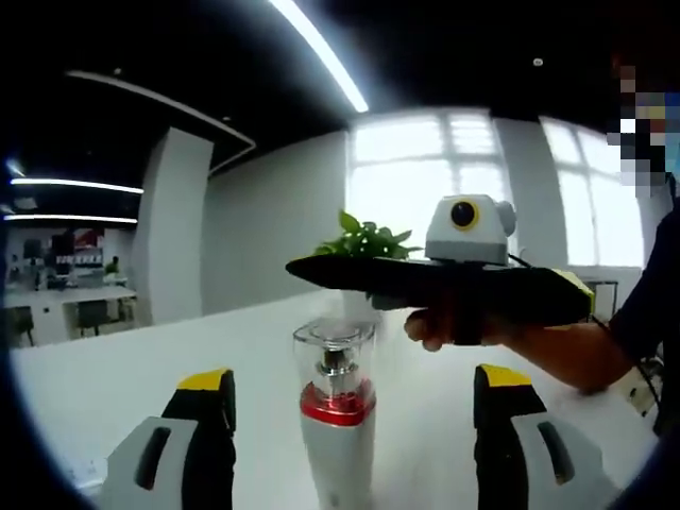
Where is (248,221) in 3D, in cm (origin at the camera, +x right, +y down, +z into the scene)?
(-142.7, -65.0, 285.7)

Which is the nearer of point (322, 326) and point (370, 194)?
point (322, 326)

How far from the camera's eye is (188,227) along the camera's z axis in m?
2.014

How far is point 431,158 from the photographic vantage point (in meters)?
2.079

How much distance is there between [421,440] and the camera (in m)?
0.193

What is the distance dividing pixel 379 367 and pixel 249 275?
2826 mm

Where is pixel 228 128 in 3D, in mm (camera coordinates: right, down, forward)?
(-1478, -1702, 2046)

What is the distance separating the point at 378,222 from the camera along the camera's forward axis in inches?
89.90

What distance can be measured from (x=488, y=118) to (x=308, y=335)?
2922 mm

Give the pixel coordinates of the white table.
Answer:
(128,372)

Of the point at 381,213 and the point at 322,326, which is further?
the point at 381,213

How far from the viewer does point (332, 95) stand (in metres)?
2.022

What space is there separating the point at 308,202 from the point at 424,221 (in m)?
1.325

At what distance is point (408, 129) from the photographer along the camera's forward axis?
215.2cm

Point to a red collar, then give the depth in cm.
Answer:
[338, 405], 9.9 cm

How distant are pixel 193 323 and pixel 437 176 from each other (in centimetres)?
232.9

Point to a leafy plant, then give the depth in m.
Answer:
(363, 241), 0.735 m

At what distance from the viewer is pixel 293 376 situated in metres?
0.368

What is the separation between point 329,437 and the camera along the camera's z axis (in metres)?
0.094

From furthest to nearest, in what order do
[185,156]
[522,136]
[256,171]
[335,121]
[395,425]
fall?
[256,171]
[335,121]
[185,156]
[522,136]
[395,425]
